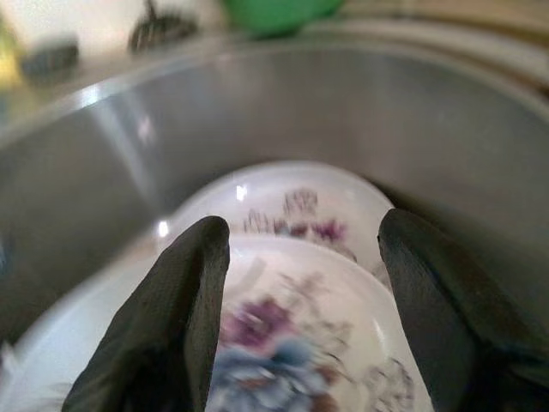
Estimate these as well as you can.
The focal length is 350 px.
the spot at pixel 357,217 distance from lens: 27cm
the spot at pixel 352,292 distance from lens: 22cm
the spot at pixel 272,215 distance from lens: 32cm
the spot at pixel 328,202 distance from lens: 29cm
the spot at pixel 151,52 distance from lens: 33cm
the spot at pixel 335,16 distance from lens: 28cm
